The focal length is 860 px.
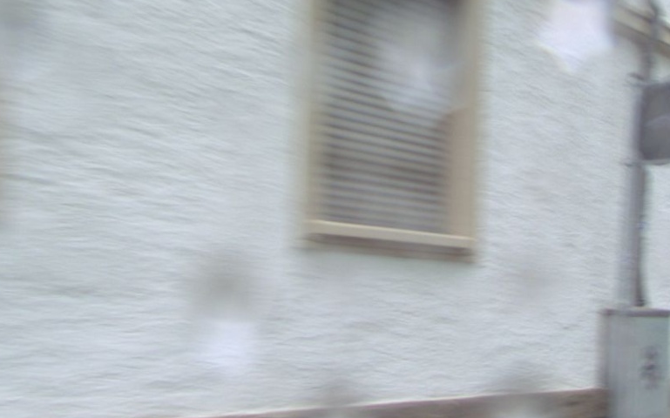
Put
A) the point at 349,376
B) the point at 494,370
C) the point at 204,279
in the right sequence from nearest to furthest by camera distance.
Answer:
the point at 204,279 < the point at 349,376 < the point at 494,370

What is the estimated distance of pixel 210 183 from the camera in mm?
4322

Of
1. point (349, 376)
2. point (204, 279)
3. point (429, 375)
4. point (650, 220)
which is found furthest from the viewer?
point (650, 220)

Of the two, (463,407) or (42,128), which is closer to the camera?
(42,128)

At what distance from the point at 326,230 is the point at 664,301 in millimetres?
4358

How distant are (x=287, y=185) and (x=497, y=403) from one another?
204 centimetres

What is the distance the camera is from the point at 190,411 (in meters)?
4.12

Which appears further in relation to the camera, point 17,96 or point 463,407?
point 463,407

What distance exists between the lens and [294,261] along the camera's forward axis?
463 cm

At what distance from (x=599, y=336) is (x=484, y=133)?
188 centimetres

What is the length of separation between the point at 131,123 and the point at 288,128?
3.05 feet

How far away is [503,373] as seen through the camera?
5.73 m

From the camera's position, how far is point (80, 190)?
3875 mm

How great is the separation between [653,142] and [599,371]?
1.65 m

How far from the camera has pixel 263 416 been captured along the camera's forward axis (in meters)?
4.39

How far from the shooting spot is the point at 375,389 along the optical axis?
16.2ft

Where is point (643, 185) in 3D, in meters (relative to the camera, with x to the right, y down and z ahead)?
(2.62, -0.17, 7.48)

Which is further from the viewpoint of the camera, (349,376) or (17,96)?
(349,376)

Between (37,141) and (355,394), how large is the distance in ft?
7.15

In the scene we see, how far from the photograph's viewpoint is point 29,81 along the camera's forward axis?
3.72 metres

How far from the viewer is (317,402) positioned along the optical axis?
183 inches

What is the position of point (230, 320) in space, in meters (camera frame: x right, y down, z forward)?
(-0.53, 0.54, 4.33)

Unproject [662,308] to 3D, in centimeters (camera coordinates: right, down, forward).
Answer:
(262, 78, 693)
